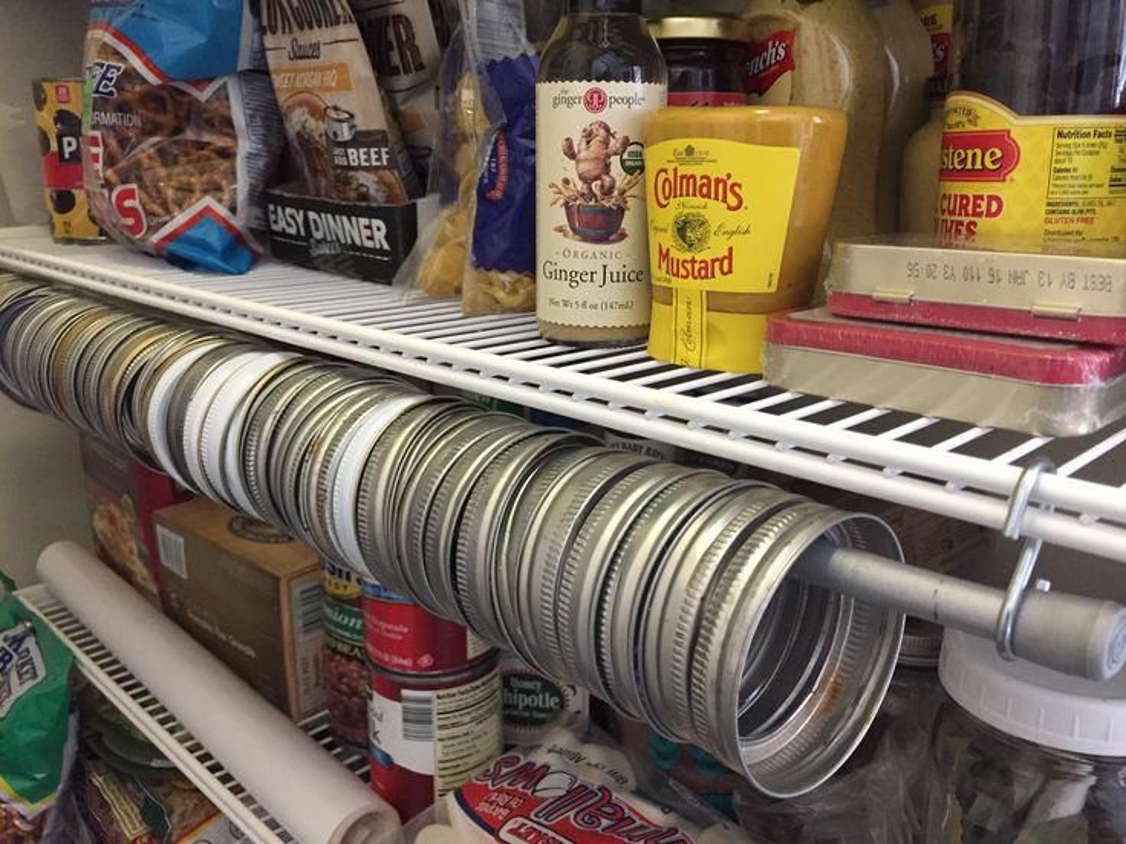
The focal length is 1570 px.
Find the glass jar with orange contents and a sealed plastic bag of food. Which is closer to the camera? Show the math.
Glass jar with orange contents: pixel (735, 225), depth ~ 48.1 cm
Sealed plastic bag of food: pixel (450, 181), depth ~ 64.5 cm
Compare the depths: 48.1 < 64.5
Closer to the camera: glass jar with orange contents
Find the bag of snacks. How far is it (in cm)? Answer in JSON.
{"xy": [569, 798], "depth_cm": 60.0}
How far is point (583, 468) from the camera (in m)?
0.482
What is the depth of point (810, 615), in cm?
49.1
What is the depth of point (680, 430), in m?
0.467
